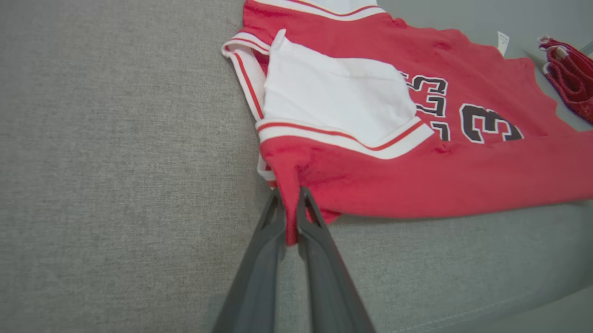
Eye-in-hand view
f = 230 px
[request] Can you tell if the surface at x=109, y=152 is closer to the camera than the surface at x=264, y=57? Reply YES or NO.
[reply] YES
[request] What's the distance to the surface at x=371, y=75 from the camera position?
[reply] 19.3 cm
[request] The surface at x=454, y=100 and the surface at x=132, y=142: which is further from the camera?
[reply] the surface at x=454, y=100
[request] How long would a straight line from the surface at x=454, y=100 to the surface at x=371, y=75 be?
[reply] 11.0 cm
